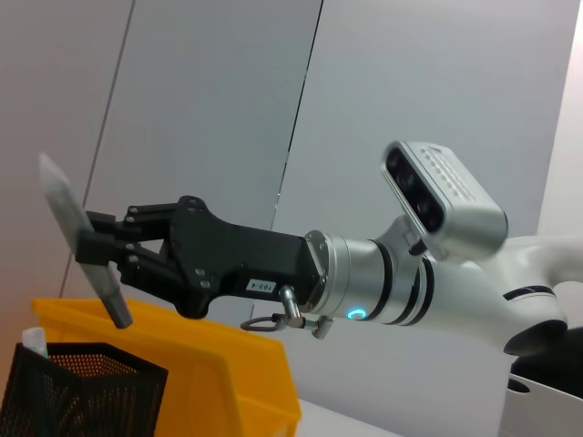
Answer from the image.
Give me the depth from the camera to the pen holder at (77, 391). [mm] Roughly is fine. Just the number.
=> 324
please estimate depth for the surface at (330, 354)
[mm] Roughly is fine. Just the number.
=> 889
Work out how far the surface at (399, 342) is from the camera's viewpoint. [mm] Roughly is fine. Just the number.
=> 857
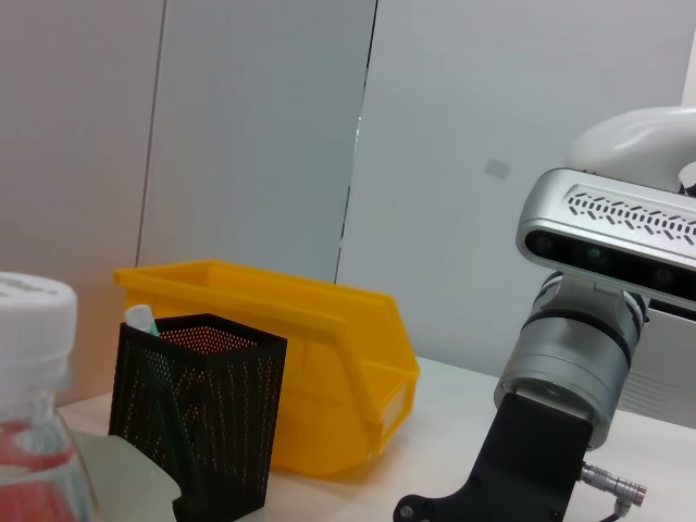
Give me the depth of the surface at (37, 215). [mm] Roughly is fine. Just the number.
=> 485
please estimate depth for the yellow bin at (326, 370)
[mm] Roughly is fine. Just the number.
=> 455
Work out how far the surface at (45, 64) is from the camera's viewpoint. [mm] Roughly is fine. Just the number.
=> 467
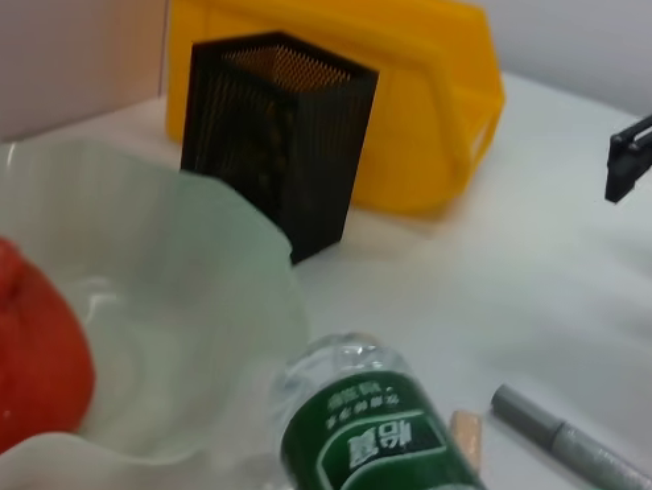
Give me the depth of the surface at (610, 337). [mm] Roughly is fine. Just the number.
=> 453
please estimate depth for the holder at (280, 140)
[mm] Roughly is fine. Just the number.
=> 398
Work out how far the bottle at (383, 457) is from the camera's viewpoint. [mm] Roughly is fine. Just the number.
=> 253
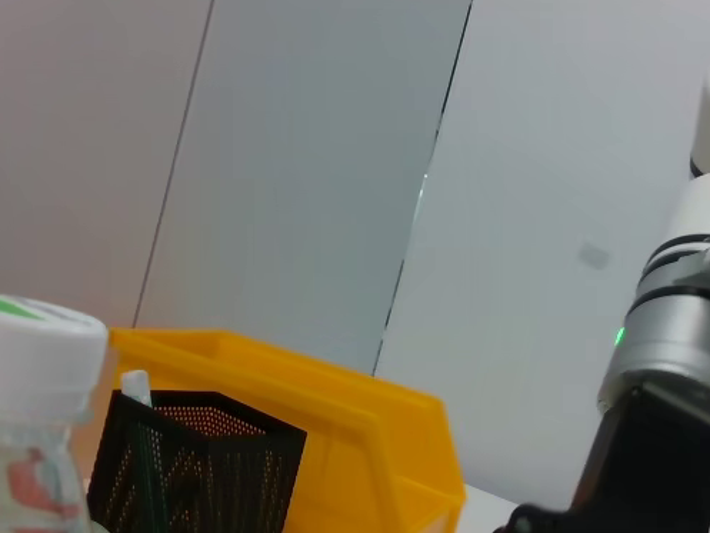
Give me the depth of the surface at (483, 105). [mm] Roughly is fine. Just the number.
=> 973
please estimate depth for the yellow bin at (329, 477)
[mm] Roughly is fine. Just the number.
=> 487
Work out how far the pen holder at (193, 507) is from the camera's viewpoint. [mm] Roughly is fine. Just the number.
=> 389
